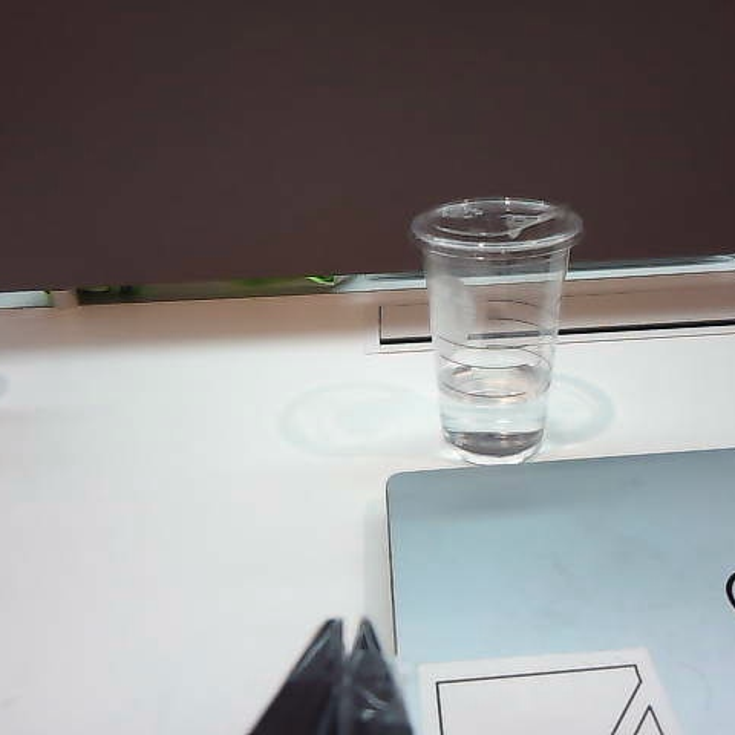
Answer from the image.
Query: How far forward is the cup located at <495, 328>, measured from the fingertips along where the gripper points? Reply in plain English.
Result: The remaining forward travel before the fingers are even with the cup located at <495, 328> is 276 millimeters.
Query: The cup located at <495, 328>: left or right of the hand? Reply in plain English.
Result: To line up with the cup located at <495, 328>, the gripper must shift right.
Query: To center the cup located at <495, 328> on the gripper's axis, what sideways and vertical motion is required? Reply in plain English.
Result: To line the gripper up with the cup located at <495, 328> in its own frame, it should move 50 millimeters right and 83 millimeters down.
